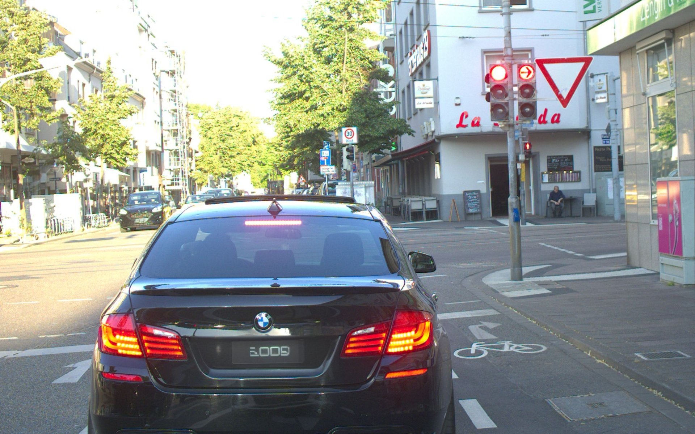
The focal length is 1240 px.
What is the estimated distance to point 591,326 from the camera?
39.4 feet

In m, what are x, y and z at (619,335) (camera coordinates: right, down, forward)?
(2.49, 1.11, 11.28)

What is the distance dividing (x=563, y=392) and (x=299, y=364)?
3.64m

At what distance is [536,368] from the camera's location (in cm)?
1015

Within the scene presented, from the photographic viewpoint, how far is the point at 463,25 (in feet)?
153

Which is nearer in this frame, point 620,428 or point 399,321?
point 399,321

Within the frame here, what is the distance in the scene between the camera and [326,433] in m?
5.58

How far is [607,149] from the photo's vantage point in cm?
4716

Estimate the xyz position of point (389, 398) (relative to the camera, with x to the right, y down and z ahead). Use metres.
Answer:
(0.20, 0.82, 5.53)

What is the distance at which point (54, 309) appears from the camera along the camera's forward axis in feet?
52.6

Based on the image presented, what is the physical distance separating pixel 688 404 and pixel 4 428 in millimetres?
4447

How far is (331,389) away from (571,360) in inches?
204

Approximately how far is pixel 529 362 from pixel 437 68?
136 ft

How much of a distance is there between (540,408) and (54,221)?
40.2 metres

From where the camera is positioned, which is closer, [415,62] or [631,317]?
[631,317]

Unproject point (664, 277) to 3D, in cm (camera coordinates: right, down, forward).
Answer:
(439, 89, 1709)

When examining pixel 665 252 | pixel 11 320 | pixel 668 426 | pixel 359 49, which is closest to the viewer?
pixel 668 426

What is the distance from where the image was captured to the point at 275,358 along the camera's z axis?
5599 millimetres

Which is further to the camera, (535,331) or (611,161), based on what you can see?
(611,161)

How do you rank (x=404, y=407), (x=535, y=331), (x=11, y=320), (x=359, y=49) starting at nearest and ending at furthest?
(x=404, y=407)
(x=535, y=331)
(x=11, y=320)
(x=359, y=49)

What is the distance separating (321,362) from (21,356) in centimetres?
687

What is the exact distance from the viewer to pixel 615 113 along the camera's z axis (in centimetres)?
4730

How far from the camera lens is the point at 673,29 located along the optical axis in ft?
52.5
